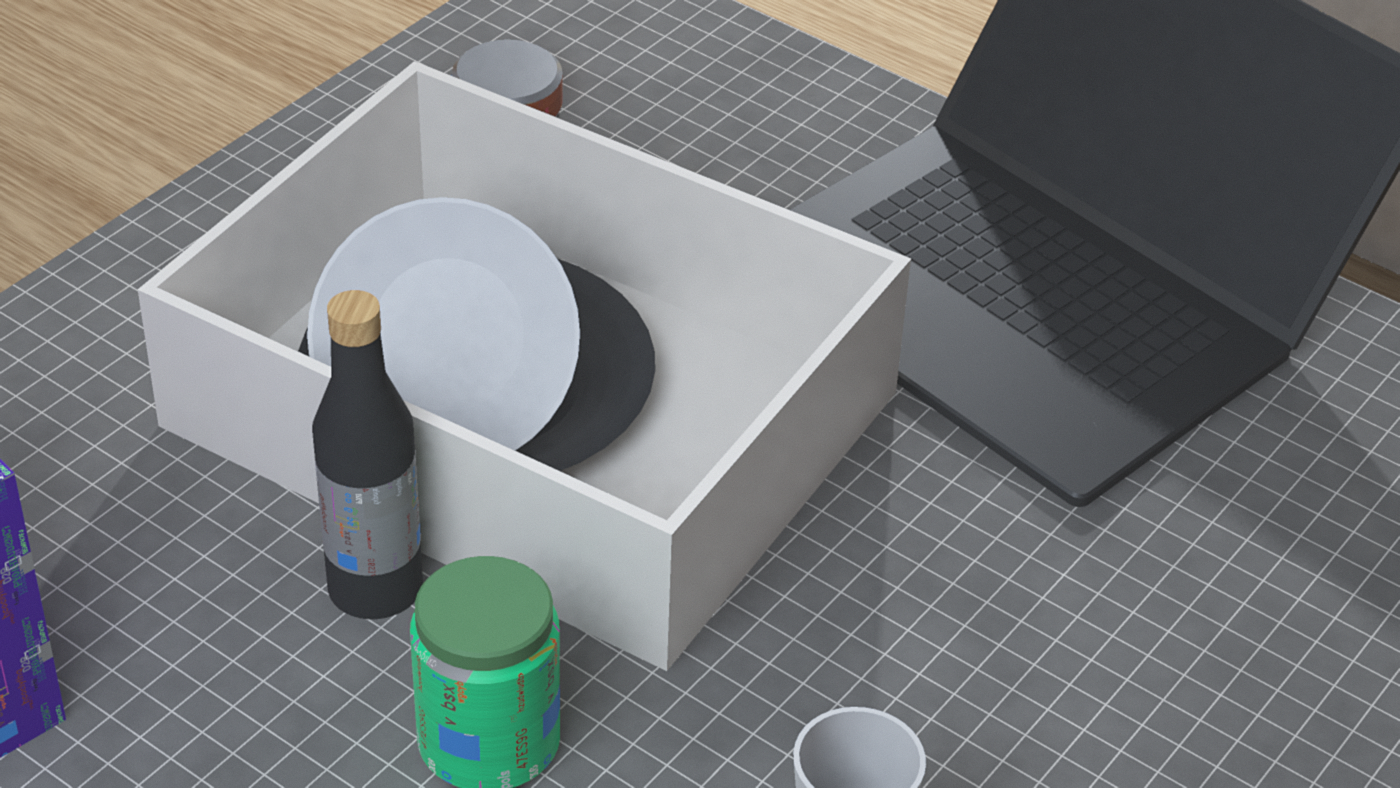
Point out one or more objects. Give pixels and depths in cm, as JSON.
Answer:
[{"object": "plate", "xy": [461, 313], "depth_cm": 168.5}, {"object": "laptop", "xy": [1125, 219], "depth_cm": 187.3}]

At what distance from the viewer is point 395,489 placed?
60.17 inches

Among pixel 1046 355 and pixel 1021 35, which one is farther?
pixel 1021 35

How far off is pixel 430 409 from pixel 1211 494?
0.520m

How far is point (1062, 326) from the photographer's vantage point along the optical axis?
1.801 m

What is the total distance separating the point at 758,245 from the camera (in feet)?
5.704

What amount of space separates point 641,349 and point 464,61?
0.345m

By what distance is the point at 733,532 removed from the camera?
1582mm

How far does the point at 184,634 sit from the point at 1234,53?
33.01 inches

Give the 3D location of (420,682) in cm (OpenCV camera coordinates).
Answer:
(-15.9, 16.4, 145.6)

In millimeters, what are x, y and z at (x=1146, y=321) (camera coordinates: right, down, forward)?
(315, -51, 1809)

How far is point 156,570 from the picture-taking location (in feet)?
5.315

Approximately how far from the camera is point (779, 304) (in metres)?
1.762

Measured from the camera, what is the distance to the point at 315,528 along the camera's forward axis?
165.1 centimetres

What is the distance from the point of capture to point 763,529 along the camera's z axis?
5.346 feet

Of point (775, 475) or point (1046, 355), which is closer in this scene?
point (775, 475)

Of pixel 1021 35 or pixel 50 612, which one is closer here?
pixel 50 612

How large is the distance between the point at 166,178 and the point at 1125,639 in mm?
1623
